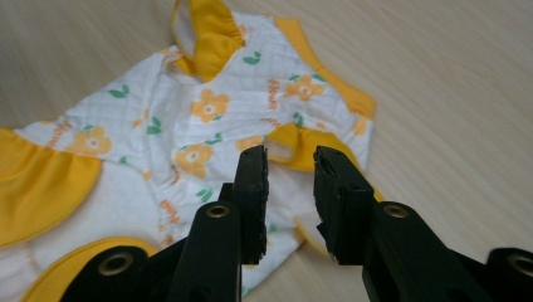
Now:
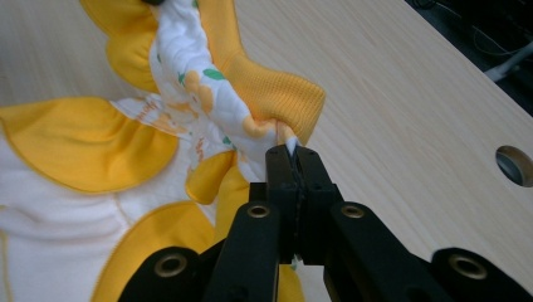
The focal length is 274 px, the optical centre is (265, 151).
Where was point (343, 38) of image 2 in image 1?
out of view
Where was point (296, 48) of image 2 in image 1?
out of view
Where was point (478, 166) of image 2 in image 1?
out of view
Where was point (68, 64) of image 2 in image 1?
[51, 50]
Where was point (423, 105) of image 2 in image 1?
[461, 27]
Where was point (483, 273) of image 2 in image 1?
on the gripper
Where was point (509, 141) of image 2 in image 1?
out of view
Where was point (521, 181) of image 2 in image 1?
out of view
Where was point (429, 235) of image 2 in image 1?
[484, 181]
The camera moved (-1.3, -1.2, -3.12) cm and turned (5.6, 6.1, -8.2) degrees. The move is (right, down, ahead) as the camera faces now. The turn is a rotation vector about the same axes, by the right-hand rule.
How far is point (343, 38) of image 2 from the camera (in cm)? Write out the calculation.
Match in image 1: out of view, so can't triangulate
Estimated depth ≈ 34.1 cm
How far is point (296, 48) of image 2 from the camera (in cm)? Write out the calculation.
Match in image 1: out of view, so can't triangulate
Estimated depth ≈ 32.0 cm
